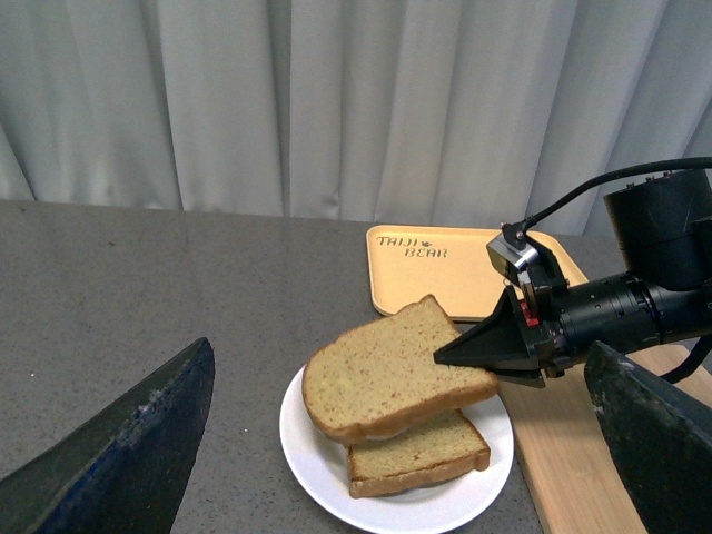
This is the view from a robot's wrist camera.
From the camera's point of view, is the surface at (583, 498) or the surface at (251, 177) farther away? The surface at (251, 177)
Is a plate in the frame? Yes or no? Yes
Need depth of the yellow bear tray @ (445, 267) from the camera. Not visible? Then just say "N/A". 64.7 centimetres
Please determine how far apart the surface at (584, 451) and the surface at (124, 43) are. 74.2 centimetres
